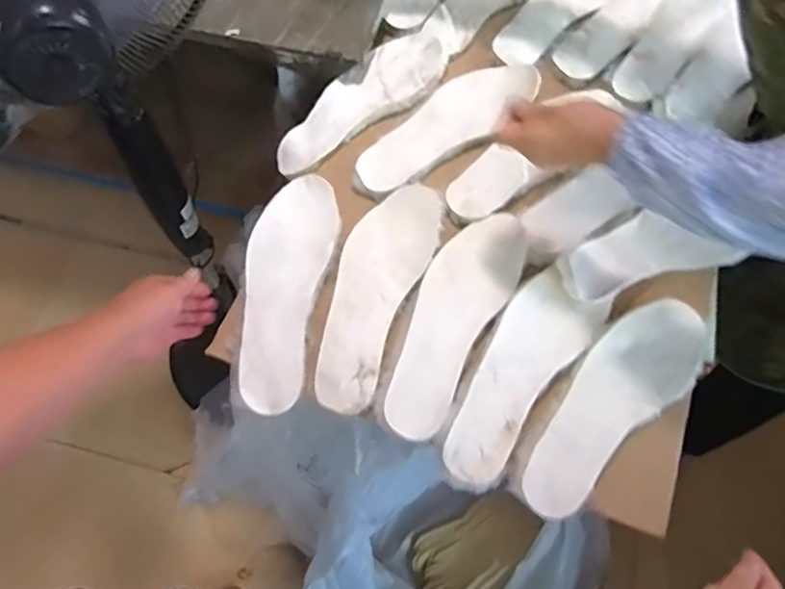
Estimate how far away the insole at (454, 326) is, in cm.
62.9
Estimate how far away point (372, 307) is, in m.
0.625
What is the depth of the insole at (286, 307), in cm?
63.8
